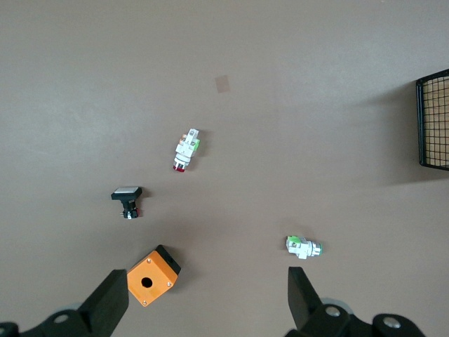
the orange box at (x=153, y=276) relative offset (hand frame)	left by 126 mm, down by 161 mm, forward by 322 mm
